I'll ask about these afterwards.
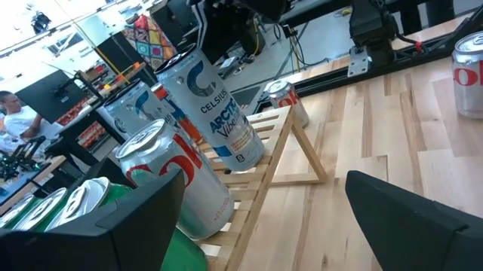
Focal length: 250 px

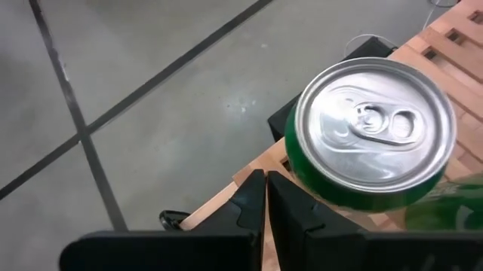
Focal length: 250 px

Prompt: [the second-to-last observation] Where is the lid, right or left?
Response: left

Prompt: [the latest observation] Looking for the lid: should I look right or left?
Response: right

